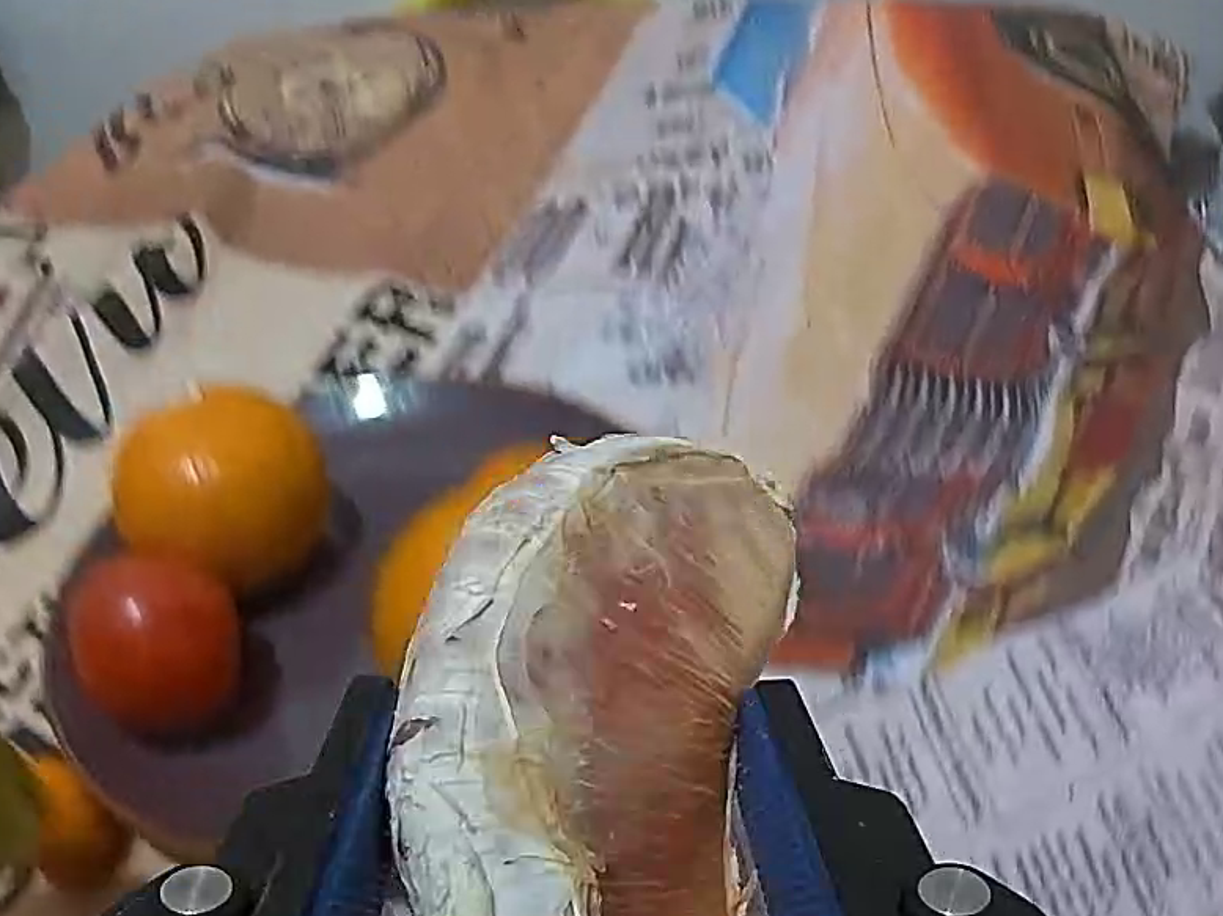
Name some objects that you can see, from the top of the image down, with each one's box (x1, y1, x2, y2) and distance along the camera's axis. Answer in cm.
- dark gray plate: [44, 376, 618, 856]; 32.7 cm
- orange fruit: [112, 388, 330, 597]; 26.2 cm
- orange fruit: [369, 440, 550, 677]; 23.1 cm
- red tomato: [68, 553, 242, 735]; 22.6 cm
- orange fruit: [28, 756, 132, 892]; 21.7 cm

